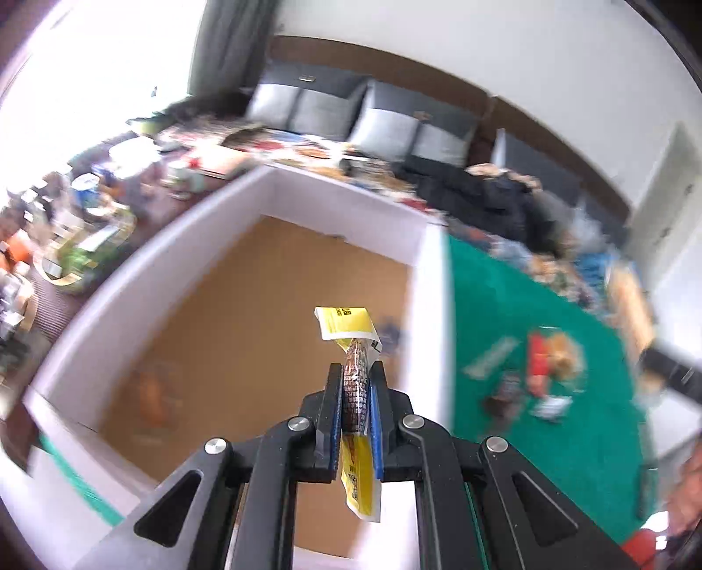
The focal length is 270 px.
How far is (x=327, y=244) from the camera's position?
0.469 meters

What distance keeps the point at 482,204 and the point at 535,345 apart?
77.3cm

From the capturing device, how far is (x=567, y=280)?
0.937m

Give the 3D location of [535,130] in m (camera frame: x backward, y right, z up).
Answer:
(-1.002, 0.991, 0.936)

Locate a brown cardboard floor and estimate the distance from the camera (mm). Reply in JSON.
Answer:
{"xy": [322, 267], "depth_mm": 428}

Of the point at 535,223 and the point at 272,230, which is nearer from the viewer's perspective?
the point at 272,230

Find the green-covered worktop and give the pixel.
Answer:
(549, 474)

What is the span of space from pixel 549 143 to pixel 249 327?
166.8cm

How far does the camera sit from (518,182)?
93.4 centimetres

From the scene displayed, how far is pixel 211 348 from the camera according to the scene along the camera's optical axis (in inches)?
11.08

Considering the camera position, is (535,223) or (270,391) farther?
(535,223)

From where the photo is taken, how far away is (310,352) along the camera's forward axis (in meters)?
0.323

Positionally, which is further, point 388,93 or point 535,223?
point 388,93

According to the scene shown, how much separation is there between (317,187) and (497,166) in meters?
1.127

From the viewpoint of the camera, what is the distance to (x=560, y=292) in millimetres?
859

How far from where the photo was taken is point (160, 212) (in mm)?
526

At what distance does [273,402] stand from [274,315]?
0.396ft

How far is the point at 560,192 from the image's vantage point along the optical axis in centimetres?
106.4

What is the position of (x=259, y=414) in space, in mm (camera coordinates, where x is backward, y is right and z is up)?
(-251, -98, -117)
